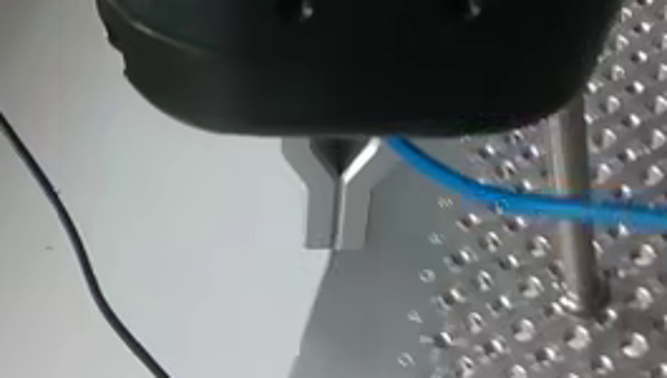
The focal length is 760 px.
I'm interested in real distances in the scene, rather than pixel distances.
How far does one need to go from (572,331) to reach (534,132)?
0.340 feet

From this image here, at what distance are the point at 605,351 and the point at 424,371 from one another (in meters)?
0.069

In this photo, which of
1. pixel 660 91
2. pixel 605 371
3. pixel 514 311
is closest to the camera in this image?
pixel 605 371

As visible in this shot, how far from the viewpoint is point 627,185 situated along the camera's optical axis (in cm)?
33.9

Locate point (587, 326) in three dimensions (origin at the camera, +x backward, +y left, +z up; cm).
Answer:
(-30.6, -9.8, -5.3)

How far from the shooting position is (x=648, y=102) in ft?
1.186

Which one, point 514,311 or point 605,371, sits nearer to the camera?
point 605,371

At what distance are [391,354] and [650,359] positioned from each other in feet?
0.320

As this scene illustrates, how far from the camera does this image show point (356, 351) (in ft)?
1.074

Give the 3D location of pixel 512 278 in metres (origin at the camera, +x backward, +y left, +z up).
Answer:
(-0.327, -0.075, -0.038)

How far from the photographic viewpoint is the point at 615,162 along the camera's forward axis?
1.138 ft

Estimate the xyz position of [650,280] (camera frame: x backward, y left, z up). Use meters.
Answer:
(-0.309, -0.123, -0.036)

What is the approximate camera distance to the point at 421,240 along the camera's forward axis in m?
0.351

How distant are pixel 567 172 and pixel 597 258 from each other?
87 millimetres

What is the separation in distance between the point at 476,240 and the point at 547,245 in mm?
29

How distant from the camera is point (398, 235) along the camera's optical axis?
357 millimetres

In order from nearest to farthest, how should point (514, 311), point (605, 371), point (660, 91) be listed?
point (605, 371) → point (514, 311) → point (660, 91)

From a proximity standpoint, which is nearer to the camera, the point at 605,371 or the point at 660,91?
the point at 605,371

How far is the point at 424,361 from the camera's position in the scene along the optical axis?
1.037ft

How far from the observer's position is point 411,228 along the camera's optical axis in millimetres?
357

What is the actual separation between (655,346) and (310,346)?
136mm

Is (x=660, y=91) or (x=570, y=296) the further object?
(x=660, y=91)

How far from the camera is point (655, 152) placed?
13.55 inches
